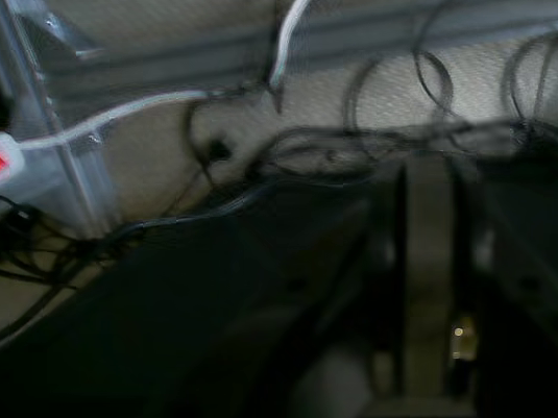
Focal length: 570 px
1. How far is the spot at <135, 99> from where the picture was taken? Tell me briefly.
Relative to the camera, the spot at <135, 99> sits at a depth of 31.6 inches.
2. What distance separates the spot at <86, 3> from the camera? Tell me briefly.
In this image, the depth of the spot at <86, 3> is roughly 31.5 inches.
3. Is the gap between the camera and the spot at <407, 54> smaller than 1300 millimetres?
yes
